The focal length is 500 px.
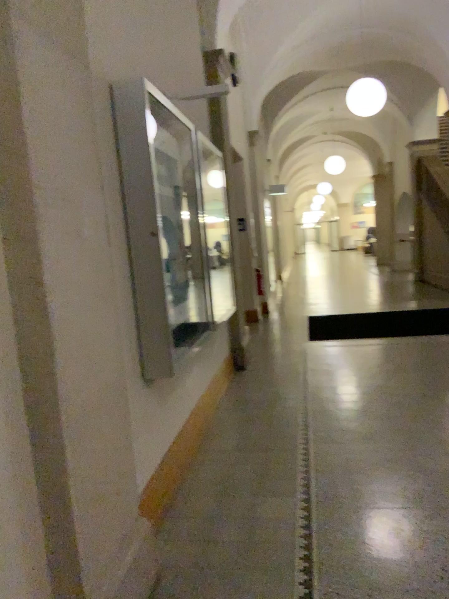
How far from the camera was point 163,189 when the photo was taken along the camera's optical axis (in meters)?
2.98

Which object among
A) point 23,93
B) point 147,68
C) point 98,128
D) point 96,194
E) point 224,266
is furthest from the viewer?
point 224,266

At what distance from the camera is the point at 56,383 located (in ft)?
4.94

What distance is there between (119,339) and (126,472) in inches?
21.7

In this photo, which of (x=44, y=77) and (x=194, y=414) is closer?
(x=44, y=77)

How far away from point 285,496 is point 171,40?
3.17 meters

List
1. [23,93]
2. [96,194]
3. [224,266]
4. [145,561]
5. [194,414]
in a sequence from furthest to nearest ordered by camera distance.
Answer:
1. [224,266]
2. [194,414]
3. [145,561]
4. [96,194]
5. [23,93]

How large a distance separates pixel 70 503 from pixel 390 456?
6.99 ft

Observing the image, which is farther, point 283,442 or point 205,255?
point 205,255

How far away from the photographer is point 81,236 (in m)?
1.73

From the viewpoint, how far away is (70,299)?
5.30 ft

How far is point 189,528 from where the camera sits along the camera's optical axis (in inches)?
96.6

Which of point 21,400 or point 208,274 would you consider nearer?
point 21,400

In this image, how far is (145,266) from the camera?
8.13ft

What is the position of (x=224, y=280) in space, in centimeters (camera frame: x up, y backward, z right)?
(11, -462, 1)

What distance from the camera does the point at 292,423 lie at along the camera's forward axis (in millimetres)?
3682

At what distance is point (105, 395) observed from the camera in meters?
1.85

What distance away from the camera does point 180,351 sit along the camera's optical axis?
340 centimetres

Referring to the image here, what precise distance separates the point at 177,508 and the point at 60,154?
1.91 metres

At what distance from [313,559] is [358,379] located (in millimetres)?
2585

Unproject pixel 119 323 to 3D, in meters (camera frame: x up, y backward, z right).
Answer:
(-0.13, -2.22, -0.46)

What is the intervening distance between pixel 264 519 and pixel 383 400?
1.86 m

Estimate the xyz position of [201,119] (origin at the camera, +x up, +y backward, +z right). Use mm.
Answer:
(1429, -4125, -184)
